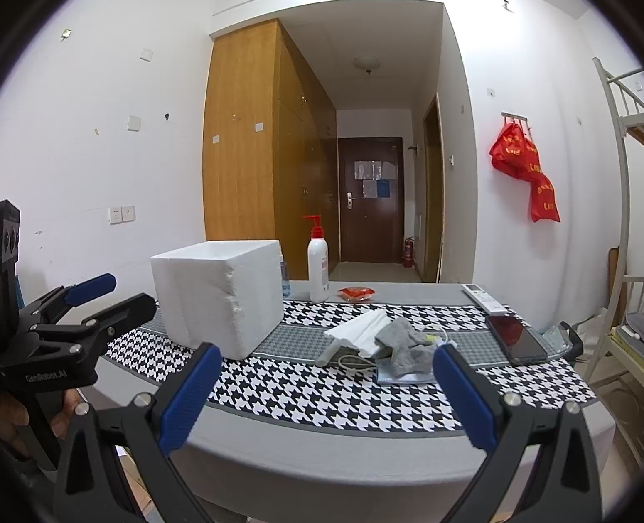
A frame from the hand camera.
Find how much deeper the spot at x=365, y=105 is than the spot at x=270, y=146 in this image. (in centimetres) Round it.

192 centimetres

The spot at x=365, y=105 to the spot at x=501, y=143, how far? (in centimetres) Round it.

303 centimetres

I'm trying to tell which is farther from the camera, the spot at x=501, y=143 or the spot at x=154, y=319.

The spot at x=501, y=143

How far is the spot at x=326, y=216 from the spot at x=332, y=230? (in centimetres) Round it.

40 centimetres

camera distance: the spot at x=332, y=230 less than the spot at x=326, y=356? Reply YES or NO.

NO

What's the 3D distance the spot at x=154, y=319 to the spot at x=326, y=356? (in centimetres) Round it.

43 centimetres

